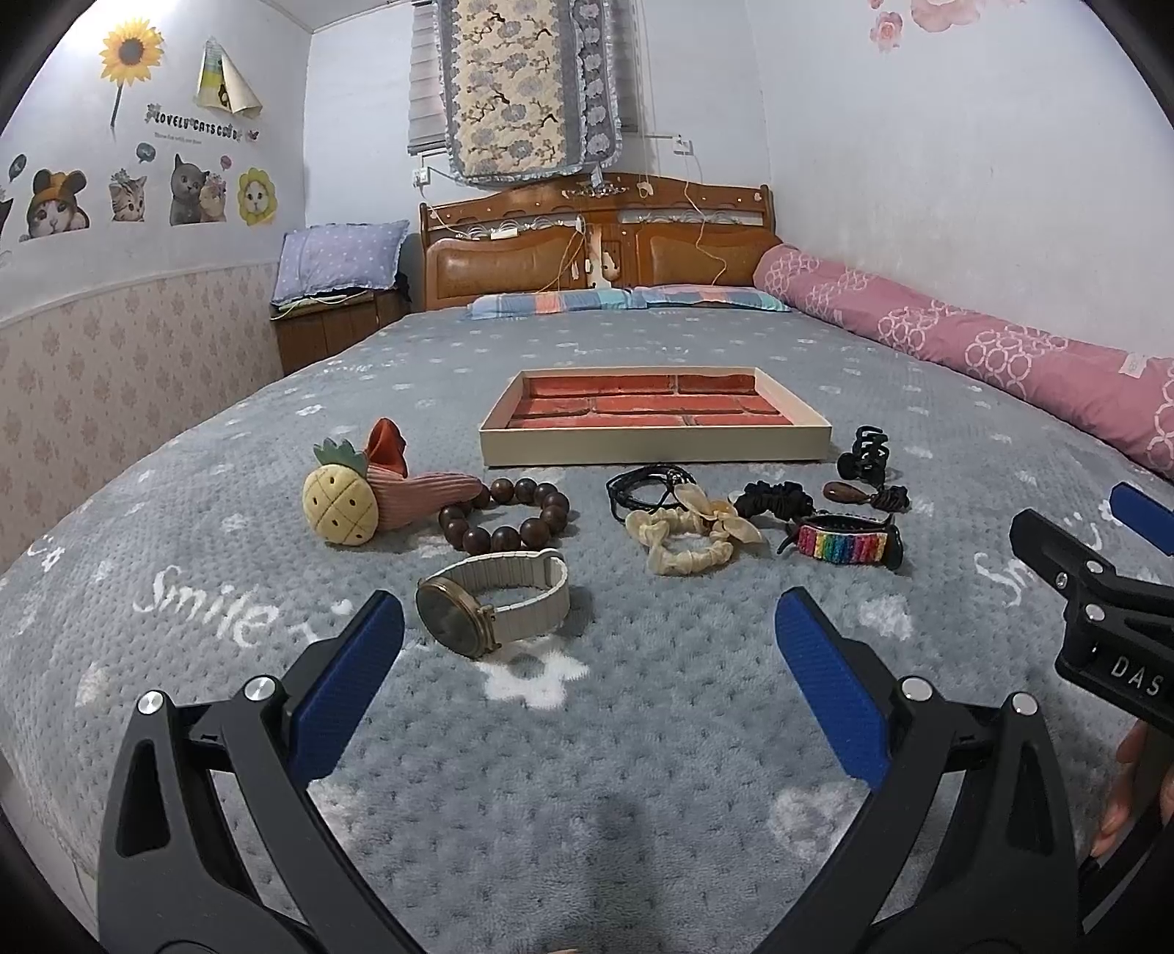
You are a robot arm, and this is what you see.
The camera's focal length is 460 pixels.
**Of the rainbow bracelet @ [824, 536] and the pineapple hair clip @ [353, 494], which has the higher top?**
the pineapple hair clip

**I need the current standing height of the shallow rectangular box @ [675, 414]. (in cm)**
approx. 3 centimeters

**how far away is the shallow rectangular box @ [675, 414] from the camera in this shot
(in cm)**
approx. 52 centimeters

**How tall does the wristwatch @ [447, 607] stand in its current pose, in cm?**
approx. 3 centimeters

